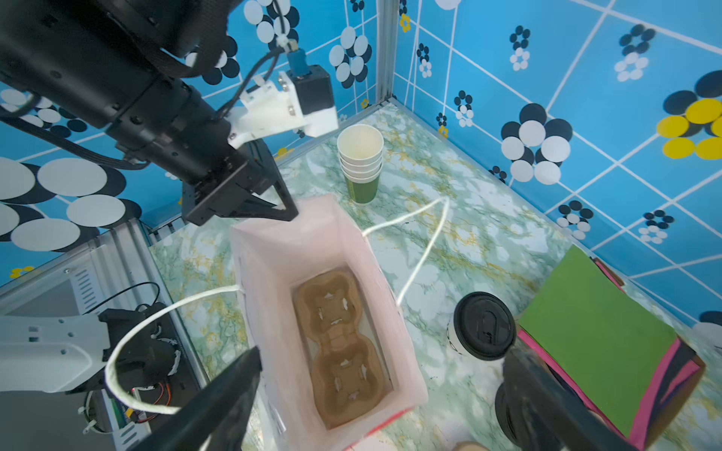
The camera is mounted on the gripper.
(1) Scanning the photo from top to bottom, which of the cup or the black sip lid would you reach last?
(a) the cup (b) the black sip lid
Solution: (b)
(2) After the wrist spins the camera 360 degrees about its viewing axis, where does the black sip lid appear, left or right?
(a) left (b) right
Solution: (b)
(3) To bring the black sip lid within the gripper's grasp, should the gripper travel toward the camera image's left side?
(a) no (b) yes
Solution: (a)
